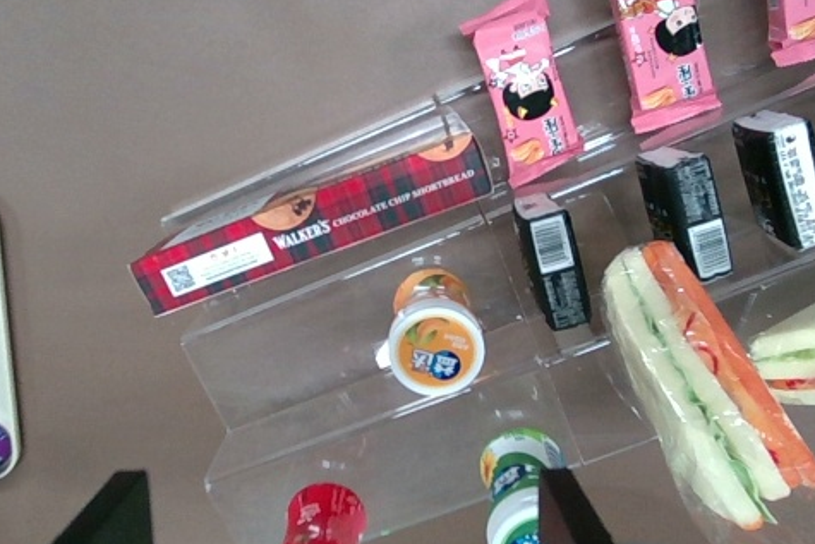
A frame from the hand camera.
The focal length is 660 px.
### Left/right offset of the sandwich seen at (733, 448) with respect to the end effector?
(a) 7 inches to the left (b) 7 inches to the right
(b)

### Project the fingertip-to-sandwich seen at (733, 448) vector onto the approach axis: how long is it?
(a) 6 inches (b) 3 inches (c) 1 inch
(a)

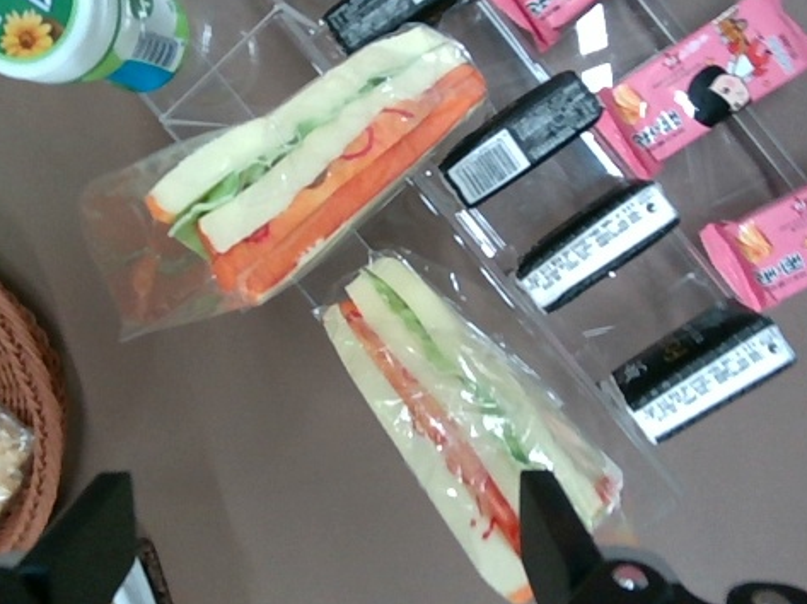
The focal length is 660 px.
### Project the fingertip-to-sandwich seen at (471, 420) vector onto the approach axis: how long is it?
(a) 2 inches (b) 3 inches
(b)

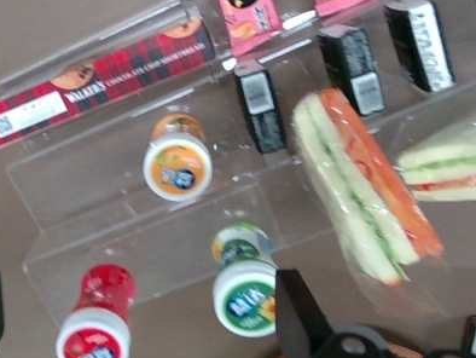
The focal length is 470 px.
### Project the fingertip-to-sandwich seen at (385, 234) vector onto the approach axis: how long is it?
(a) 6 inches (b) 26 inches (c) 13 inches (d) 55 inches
(a)

